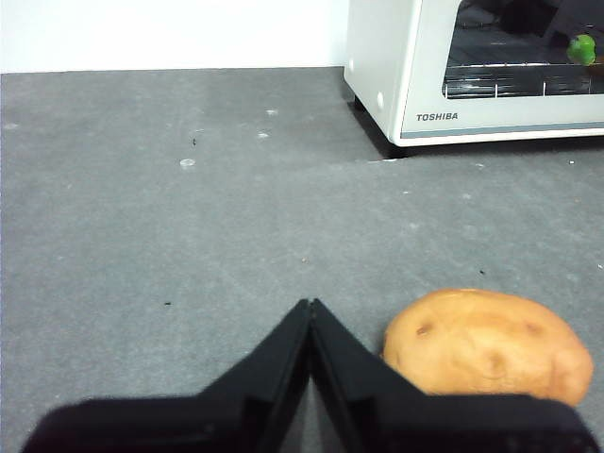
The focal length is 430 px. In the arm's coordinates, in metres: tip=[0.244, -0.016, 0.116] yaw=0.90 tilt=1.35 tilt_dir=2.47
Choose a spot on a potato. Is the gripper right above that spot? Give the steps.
Potato: pixel (486, 344)
Going straight down, the gripper lands: below the picture
Offset right in the picture ≈ 0.080 m
Offset up in the picture ≈ 0.046 m
Picture right, in the arm's axes = (cos(yaw), sin(yaw)) = (cos(0.90), sin(0.90)) = (0.622, 0.783)
Picture up, in the arm's axes = (-sin(yaw), cos(yaw)) = (-0.783, 0.622)
Move = offset right × picture right + offset up × picture up = 0.080 × (0.622, 0.783) + 0.046 × (-0.783, 0.622) = (0.014, 0.091) m
Target = tip + move = (0.244, -0.016) + (0.014, 0.091) = (0.258, 0.075) m
Length of the move = √(0.014² + 0.091²) = 0.092 m
Lined up (within 0.02 m)? 0.092 ≥ 0.02, so no
